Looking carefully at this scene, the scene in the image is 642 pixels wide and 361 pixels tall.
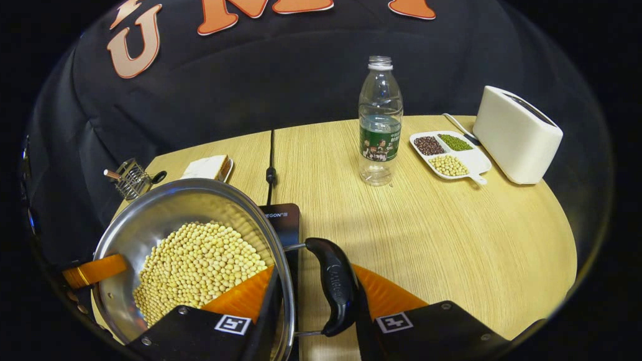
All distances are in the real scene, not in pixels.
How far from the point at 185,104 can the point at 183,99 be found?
0.78 inches

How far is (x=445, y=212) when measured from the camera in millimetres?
259

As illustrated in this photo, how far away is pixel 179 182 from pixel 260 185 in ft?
0.58

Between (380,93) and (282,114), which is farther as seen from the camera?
(282,114)

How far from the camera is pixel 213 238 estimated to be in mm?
196

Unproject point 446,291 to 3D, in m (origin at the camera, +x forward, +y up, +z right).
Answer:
(0.171, -0.151, 0.156)

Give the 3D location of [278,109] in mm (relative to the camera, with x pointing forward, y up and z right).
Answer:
(507, 221, -116)

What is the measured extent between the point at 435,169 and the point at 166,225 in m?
0.43

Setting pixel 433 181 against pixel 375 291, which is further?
pixel 433 181

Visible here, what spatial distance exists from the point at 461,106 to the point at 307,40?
526 millimetres

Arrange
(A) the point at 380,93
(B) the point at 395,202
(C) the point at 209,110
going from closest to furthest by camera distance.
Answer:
(A) the point at 380,93
(B) the point at 395,202
(C) the point at 209,110

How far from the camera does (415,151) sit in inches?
14.69

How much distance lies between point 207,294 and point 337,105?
1.769 feet

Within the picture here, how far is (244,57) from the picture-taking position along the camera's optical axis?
0.39m

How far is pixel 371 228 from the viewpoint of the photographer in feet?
0.86

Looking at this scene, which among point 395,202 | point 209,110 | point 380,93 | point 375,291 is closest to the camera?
point 375,291

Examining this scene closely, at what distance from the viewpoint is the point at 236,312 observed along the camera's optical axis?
0.244 feet

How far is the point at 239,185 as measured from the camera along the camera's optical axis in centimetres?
36.1

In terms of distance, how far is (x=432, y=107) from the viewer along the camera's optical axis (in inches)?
19.54

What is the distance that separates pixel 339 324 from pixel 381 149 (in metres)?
0.24

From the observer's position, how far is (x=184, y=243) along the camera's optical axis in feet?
0.63

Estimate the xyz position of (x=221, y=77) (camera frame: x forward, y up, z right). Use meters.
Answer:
(0.418, 0.313, -0.261)

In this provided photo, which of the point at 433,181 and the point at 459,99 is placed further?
the point at 459,99
